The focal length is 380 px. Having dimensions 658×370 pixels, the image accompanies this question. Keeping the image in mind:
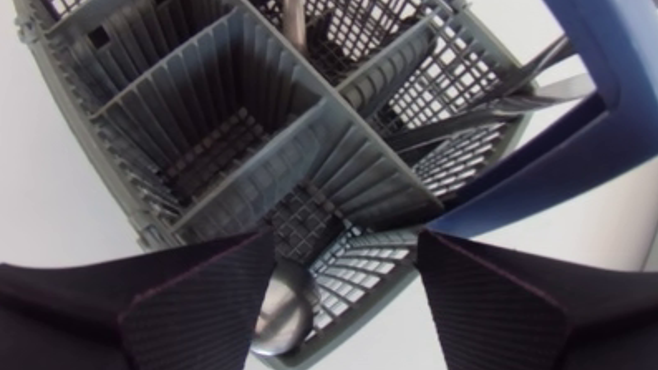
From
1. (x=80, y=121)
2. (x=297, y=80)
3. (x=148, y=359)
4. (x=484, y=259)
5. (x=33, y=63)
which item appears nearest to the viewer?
(x=148, y=359)

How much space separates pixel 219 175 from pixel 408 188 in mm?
125

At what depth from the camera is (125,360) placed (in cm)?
4.3

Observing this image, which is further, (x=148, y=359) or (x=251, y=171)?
(x=251, y=171)

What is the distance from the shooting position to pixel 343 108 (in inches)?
4.85

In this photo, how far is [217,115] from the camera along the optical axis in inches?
7.83

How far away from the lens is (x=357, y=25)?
0.651 feet

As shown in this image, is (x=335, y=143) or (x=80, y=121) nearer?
(x=80, y=121)

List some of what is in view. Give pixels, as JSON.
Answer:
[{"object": "spoon", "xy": [280, 312]}]

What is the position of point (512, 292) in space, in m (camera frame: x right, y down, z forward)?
(0.035, 0.022, 0.065)

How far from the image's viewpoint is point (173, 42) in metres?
0.173

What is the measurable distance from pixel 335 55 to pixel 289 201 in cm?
9.5

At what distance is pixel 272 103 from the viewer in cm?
17.2

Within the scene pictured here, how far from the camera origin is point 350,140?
0.136 meters

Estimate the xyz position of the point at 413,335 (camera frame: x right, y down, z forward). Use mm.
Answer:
(54, 100, 230)

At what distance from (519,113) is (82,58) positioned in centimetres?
19.2

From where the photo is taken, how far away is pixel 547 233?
0.858 feet

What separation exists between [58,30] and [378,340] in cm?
24.2
